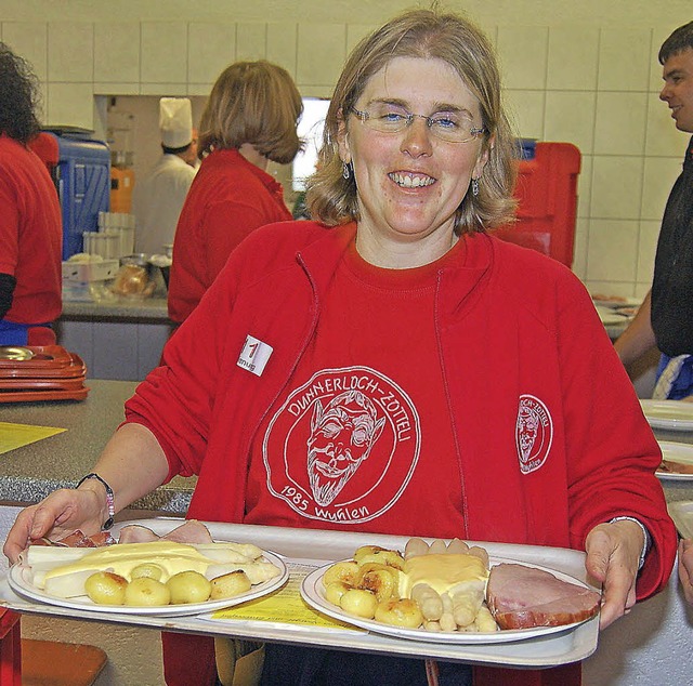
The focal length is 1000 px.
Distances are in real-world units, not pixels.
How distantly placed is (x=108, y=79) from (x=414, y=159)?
437 centimetres

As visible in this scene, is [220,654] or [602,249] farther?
[602,249]

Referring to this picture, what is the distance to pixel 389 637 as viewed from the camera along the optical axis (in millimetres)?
1005

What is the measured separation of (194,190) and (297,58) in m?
2.11

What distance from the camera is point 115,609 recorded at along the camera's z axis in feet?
3.33

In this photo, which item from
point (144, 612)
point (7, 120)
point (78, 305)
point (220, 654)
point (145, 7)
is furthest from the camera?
point (145, 7)

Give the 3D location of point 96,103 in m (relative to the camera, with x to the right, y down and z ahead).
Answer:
(-1.38, -1.33, 5.56)

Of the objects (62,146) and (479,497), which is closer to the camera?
(479,497)

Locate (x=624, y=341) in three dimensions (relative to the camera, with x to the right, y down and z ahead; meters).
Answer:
(0.94, -0.01, 3.40)

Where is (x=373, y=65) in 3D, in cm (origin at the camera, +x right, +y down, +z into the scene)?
(4, -42, 152)

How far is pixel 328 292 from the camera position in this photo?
5.12ft

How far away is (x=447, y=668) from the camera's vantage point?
1.33m

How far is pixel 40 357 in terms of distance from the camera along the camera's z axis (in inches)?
92.4

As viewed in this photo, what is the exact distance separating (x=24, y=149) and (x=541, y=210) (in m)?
2.11

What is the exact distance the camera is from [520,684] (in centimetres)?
134

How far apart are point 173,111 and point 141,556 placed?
4.53 meters

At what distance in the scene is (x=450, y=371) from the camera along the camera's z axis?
145cm

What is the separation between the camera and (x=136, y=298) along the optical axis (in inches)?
183

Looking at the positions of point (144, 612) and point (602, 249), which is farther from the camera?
point (602, 249)

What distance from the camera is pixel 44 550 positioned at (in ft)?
3.84

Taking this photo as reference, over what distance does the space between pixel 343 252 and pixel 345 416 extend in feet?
1.00

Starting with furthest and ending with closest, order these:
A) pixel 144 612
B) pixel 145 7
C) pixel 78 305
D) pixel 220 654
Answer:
1. pixel 145 7
2. pixel 78 305
3. pixel 220 654
4. pixel 144 612

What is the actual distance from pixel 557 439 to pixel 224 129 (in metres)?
2.20
